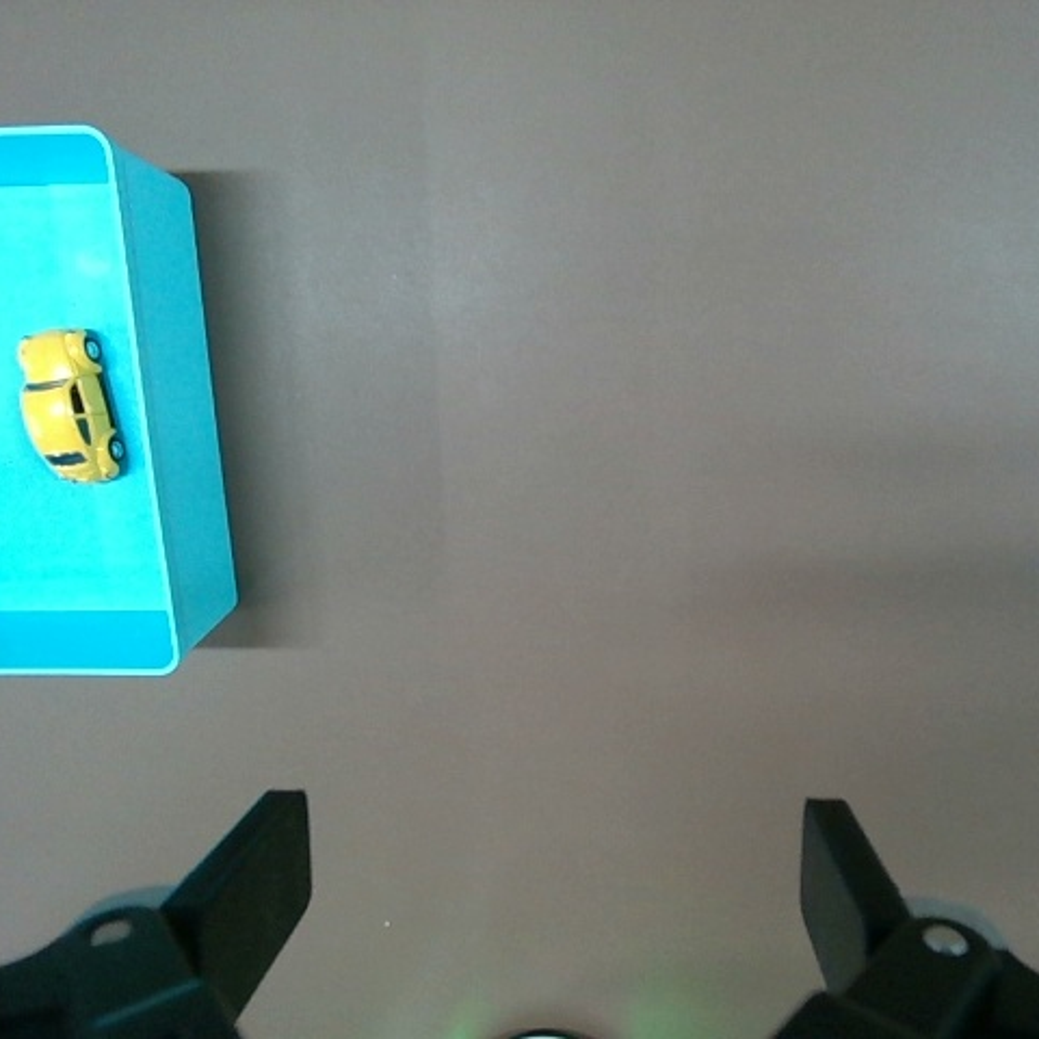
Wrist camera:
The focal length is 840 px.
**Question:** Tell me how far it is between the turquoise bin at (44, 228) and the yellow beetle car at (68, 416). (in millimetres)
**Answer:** 133 mm

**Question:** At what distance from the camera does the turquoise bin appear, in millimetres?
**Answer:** 566 mm

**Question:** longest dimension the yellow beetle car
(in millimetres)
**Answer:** 102 mm

